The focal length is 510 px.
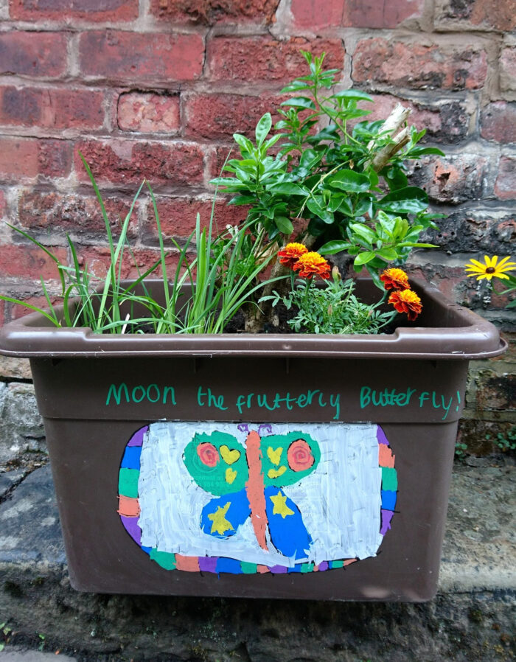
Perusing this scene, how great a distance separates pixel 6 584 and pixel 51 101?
113 cm

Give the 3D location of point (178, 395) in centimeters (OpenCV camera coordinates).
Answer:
(-13, 10, 82)

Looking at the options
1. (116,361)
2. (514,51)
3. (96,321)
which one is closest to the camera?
(116,361)

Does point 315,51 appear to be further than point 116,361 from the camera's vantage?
Yes

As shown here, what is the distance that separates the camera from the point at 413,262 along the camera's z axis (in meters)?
1.33

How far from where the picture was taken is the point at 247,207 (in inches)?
51.8

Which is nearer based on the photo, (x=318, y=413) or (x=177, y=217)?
(x=318, y=413)

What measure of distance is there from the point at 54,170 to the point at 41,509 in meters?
0.85

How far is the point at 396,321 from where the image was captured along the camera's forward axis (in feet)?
3.72

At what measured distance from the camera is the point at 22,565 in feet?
3.52

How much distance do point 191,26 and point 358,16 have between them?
40cm

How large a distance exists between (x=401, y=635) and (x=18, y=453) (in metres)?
1.10

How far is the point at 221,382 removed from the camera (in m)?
0.81

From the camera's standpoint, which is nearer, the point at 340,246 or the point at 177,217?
the point at 340,246

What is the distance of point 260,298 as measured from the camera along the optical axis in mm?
1040

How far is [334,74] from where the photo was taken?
124 centimetres

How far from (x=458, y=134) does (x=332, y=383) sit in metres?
0.81

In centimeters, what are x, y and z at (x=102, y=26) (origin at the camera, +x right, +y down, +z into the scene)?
(-38, -73, 122)

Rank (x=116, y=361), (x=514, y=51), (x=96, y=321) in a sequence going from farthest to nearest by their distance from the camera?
(x=514, y=51) → (x=96, y=321) → (x=116, y=361)

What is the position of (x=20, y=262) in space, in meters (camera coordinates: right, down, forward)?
(-0.64, -0.19, 1.37)

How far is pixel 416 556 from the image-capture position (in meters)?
0.87

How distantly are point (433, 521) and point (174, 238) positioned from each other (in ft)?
2.96

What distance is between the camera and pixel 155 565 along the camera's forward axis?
0.89 meters
